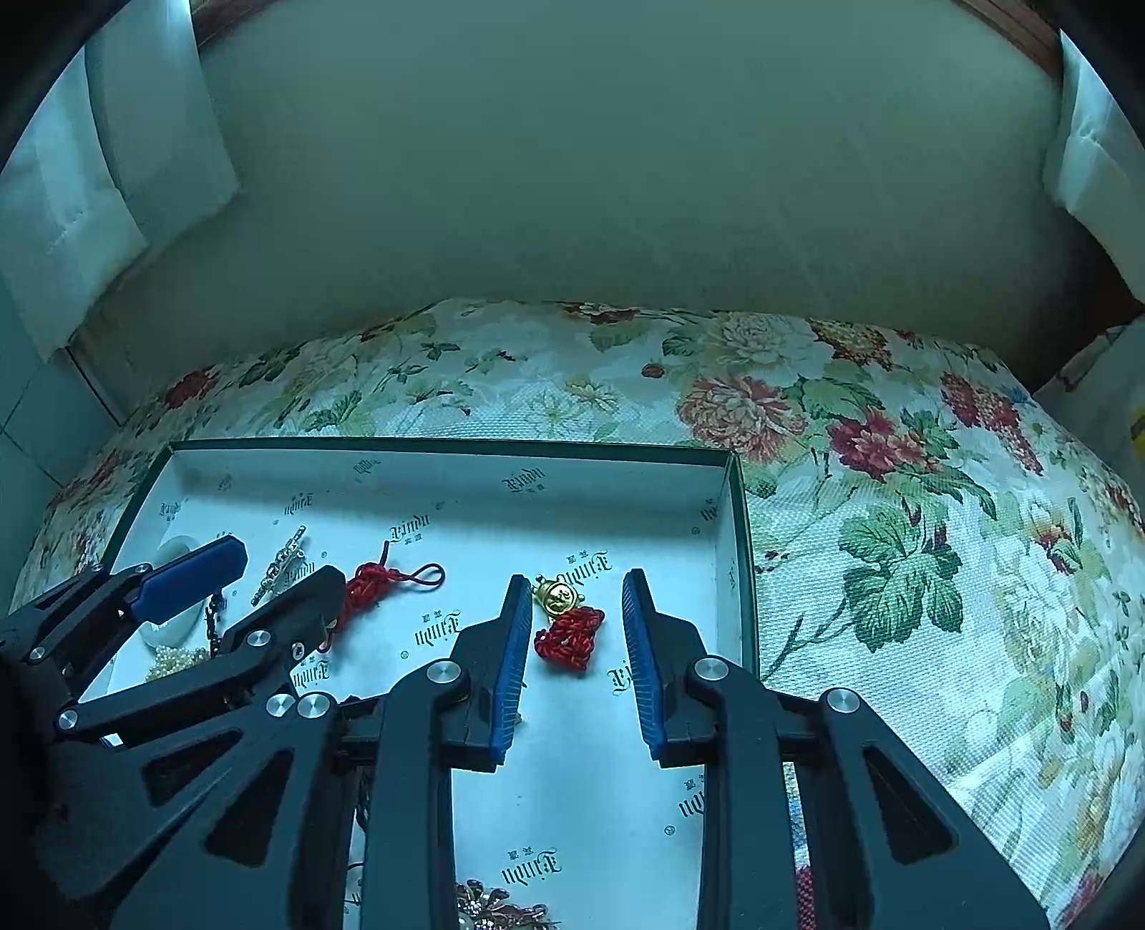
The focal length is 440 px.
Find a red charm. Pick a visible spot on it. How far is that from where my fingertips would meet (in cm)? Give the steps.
Where the fingertips would meet: pixel (581, 600), depth ≈ 12.9 cm
Red charm: pixel (566, 644), depth ≈ 13.7 cm
Forward = object depth - fingertip depth = 13.7 - 12.9 = 0.8 cm
Right of the fingertips ≈ -0.5 cm
Down from the fingertips ≈ 1.8 cm
Distance = √(forward² + right² + down²) = √(0.8² + (-0.5)² + 1.8²) = 2.0 cm
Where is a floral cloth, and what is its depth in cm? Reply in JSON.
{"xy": [952, 563], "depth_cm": 14.1}
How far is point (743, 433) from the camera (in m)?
0.22
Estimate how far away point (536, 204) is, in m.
0.30
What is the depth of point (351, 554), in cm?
17.3
